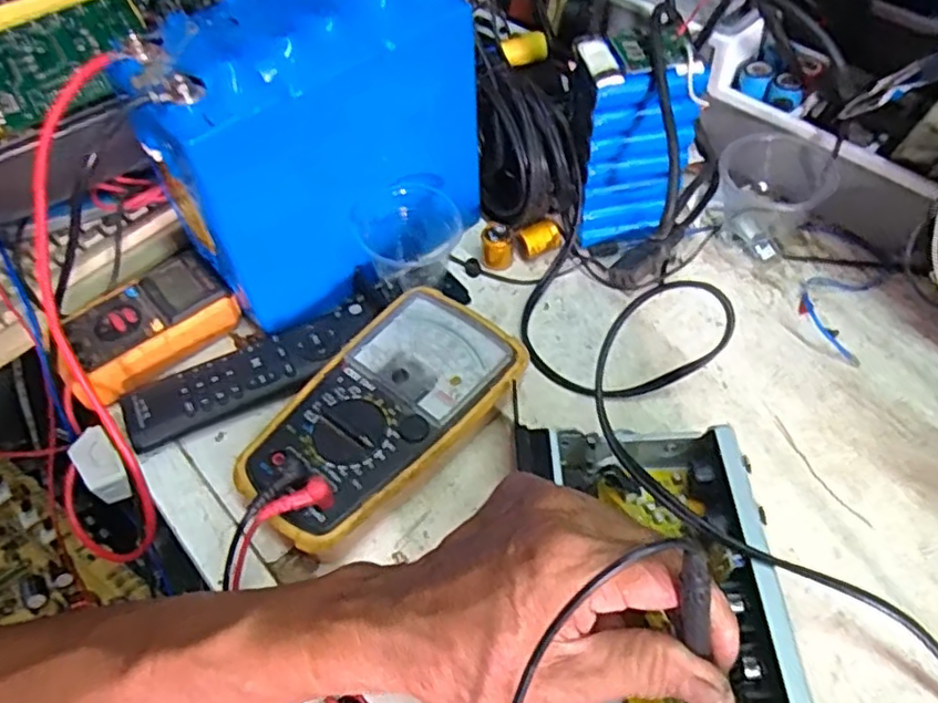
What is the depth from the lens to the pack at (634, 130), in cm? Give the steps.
Edges: (630, 38), (627, 244)
True size across the line of sight ≈ 13.4 cm
Size in pixels = √((630 - 627)² + (244 - 38)²) = 206 px
Focal length ≈ 710 px
Distance = focal length × true size / size in pixels = 710 × 13.4 / 206 = 46.2 cm
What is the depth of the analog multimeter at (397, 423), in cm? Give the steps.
Edges: (274, 528), (490, 322)
True size across the line of sight ≈ 16.6 cm
Size in pixels = √((490 - 274)² + (528 - 322)²) = 298 px
Distance = focal length × true size / size in pixels = 710 × 16.6 / 298 = 39.6 cm
